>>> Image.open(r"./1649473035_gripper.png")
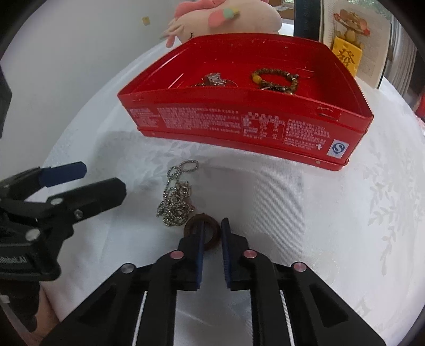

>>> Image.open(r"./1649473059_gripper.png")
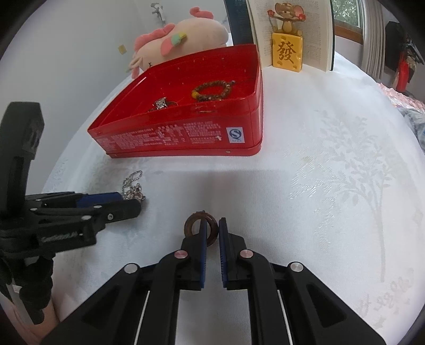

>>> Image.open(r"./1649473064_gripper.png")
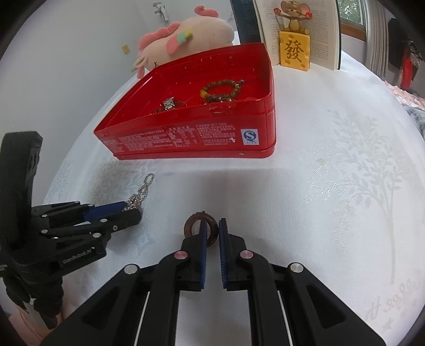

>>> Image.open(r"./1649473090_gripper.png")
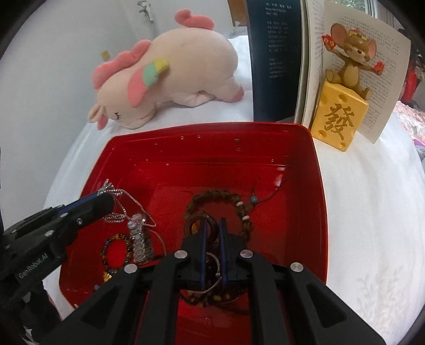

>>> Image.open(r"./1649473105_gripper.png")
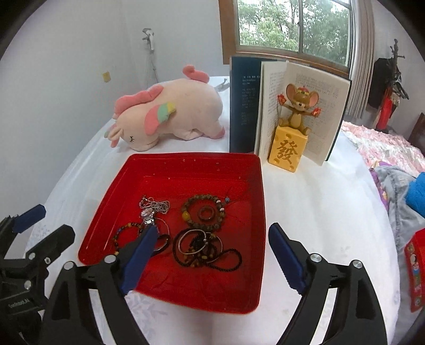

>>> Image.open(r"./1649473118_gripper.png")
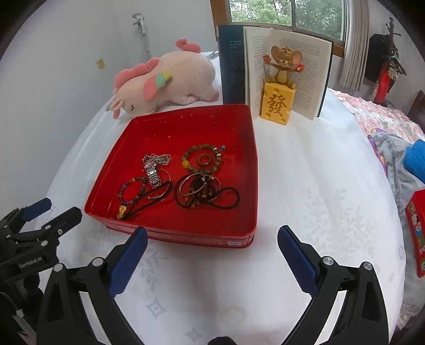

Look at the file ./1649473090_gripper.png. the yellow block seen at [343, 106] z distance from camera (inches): 5.3
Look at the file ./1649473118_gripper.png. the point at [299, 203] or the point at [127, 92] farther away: point at [127, 92]
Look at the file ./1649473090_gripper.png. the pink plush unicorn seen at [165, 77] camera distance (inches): 8.1
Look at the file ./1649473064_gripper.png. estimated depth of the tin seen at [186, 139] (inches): 6.4
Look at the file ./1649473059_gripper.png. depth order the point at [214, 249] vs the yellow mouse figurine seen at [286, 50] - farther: yellow mouse figurine seen at [286, 50]
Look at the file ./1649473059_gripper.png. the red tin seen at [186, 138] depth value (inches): 6.4
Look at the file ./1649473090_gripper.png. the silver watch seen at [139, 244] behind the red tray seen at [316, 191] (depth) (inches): 2.2
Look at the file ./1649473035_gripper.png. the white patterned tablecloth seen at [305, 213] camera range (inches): 4.5
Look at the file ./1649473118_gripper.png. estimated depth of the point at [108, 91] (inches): 44.4
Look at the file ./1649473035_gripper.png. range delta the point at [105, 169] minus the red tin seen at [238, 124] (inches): 2.3
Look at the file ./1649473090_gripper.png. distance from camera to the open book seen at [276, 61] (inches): 5.4
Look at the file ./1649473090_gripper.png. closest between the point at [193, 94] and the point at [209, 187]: point at [209, 187]
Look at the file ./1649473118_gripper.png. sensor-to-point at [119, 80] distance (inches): 12.4
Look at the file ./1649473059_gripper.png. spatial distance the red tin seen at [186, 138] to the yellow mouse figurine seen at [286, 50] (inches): 12.1
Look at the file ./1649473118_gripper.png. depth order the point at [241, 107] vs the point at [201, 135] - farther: point at [201, 135]
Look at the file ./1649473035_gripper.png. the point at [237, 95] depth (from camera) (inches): 4.0
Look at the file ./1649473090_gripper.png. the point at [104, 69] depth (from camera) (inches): 7.4
